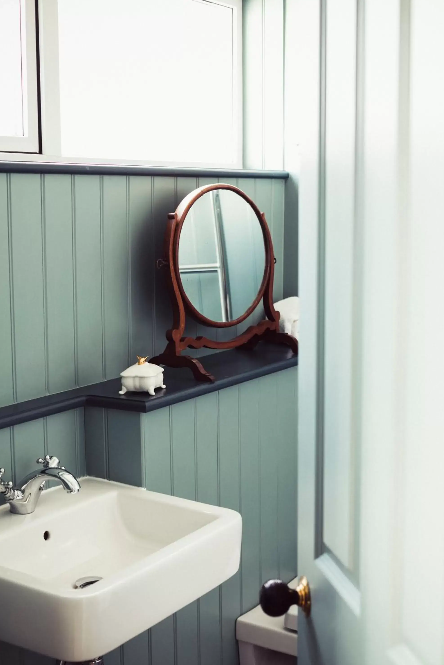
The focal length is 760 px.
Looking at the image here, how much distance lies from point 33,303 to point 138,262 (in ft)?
1.35

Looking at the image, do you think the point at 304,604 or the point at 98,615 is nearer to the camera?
the point at 304,604

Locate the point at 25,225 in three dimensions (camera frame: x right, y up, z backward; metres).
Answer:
(-0.49, 0.27, -1.90)

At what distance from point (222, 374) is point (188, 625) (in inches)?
28.6

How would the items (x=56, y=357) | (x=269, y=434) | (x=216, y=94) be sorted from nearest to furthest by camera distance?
(x=56, y=357) → (x=269, y=434) → (x=216, y=94)

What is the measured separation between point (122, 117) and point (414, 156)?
204cm

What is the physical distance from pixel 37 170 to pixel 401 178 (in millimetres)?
1435

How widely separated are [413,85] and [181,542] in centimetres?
119

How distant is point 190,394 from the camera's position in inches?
80.8

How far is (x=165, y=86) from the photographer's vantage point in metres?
2.66

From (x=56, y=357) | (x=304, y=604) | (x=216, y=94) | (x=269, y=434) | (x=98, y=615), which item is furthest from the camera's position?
(x=216, y=94)

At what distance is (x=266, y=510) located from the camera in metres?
2.45

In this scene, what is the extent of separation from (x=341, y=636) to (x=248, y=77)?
247 cm

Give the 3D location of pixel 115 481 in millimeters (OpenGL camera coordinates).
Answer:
(-282, -396, -2008)

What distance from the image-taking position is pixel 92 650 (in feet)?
4.50

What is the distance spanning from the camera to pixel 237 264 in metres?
2.50

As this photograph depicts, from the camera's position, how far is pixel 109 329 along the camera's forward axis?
2.17m

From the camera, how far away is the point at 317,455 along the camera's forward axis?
908mm

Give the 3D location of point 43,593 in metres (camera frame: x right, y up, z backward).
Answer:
(-0.33, -0.48, -1.38)

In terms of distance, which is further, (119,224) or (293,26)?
(293,26)

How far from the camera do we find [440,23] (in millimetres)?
559

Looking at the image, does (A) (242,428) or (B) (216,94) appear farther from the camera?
(B) (216,94)

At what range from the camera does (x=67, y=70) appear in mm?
2274
